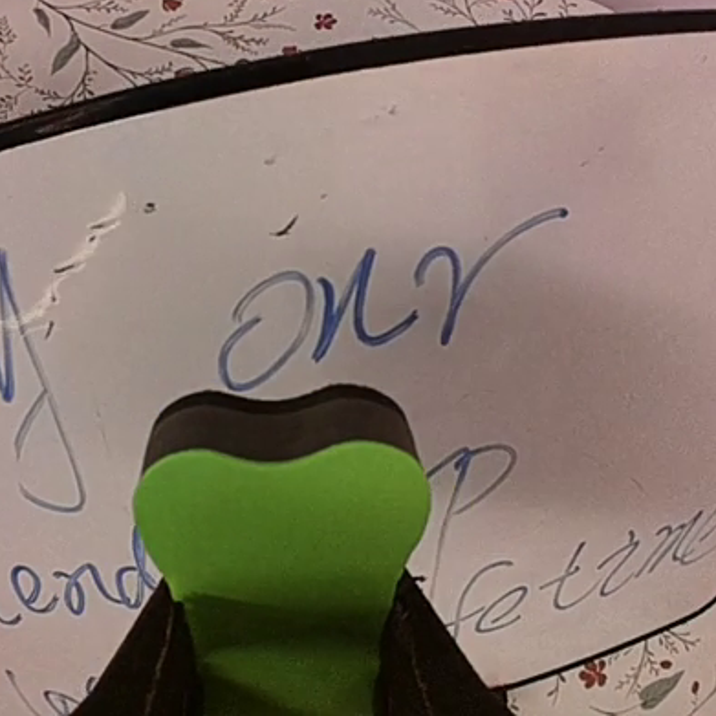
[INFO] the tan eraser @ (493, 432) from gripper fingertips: tan eraser not found
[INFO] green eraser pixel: (279, 535)
